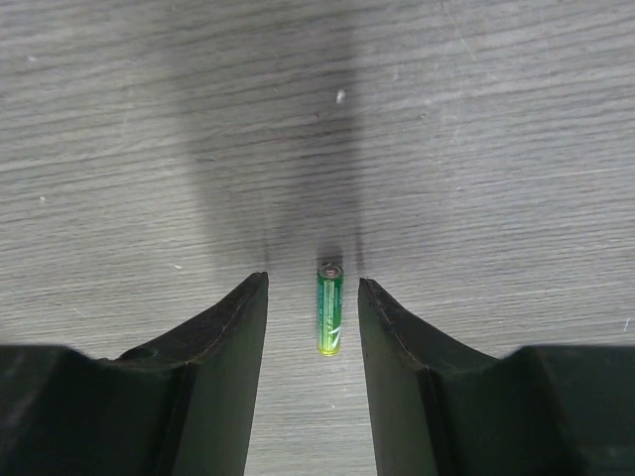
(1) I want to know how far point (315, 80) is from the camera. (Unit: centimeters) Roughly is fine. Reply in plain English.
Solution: Along the camera's viewing axis, point (315, 80) is 12 cm out.
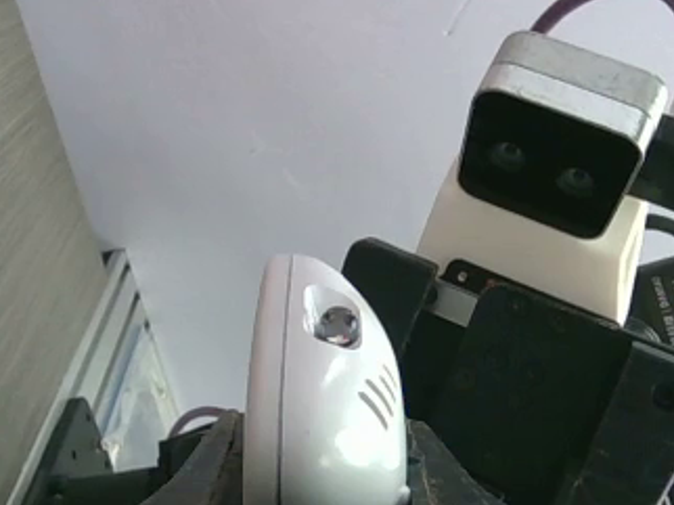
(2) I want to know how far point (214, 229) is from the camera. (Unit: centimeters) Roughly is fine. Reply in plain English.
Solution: Along the camera's viewing axis, point (214, 229) is 72 cm out.
